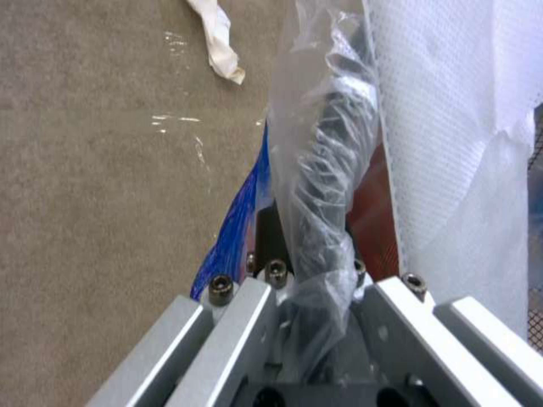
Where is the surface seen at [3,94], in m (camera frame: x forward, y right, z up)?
(0.408, -0.401, 0.122)

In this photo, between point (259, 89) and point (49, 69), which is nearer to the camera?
point (49, 69)

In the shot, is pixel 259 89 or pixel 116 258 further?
pixel 259 89

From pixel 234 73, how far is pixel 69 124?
1.037 feet

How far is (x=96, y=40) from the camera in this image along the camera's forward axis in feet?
1.679

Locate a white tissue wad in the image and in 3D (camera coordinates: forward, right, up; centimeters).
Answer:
(218, 39), at (61.1, -12.0, 27.2)

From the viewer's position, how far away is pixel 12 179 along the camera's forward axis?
0.375m

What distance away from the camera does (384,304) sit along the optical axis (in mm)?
81

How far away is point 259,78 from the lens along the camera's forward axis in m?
0.674

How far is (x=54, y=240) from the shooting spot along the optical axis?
0.372m

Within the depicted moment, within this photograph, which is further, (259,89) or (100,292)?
(259,89)

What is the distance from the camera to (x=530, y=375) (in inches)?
2.37

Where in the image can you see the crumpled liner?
[317,187]

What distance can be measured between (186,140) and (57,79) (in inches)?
8.48

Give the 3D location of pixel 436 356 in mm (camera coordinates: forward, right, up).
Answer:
(63, 38, -27)

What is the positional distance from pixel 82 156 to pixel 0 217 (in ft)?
0.377

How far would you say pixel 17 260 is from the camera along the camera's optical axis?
0.347 metres

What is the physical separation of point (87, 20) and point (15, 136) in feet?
0.746

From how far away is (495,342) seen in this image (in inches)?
2.61
